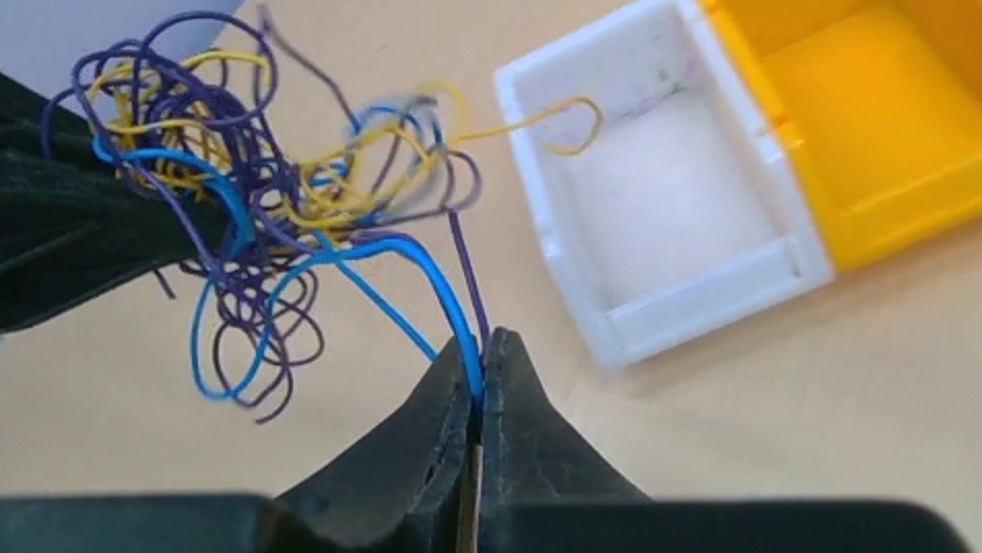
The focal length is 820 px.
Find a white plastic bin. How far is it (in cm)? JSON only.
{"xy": [673, 230], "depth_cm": 45.4}
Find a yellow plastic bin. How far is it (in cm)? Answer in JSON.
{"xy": [912, 81], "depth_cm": 43.9}
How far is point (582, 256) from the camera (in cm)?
43.3
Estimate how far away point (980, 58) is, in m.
0.389
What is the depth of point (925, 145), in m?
0.418
